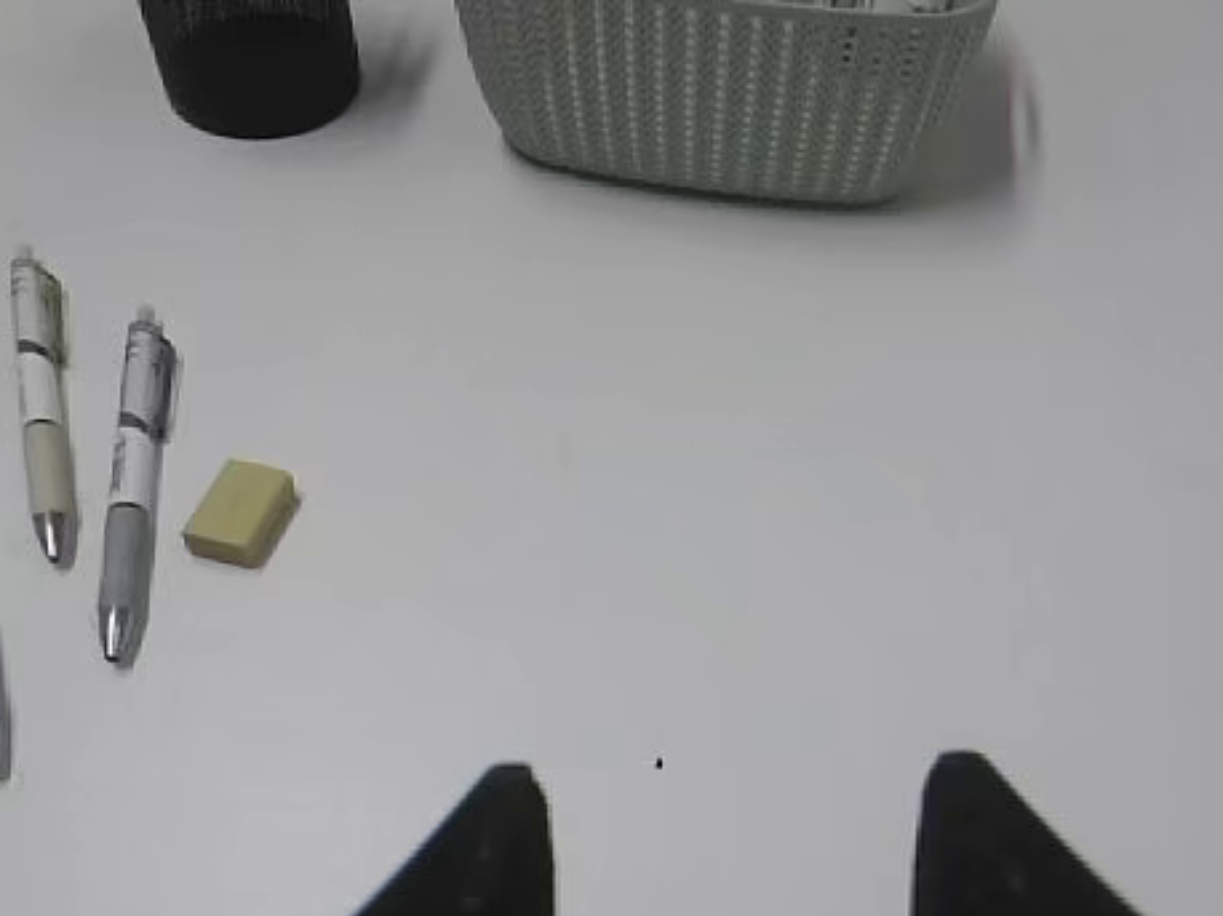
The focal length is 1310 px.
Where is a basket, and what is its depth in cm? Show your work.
Location: (765, 100)
Edges: (490, 102), (949, 102)
Apparent span = 949 - 490 = 459 px
Physical span ≈ 16.8 cm
Distance from the camera = focal length * physical span / apparent span = 1310 * 16.8 / 459 = 47.9 cm
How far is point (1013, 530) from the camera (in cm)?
41.8
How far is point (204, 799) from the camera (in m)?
0.348
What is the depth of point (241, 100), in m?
0.496
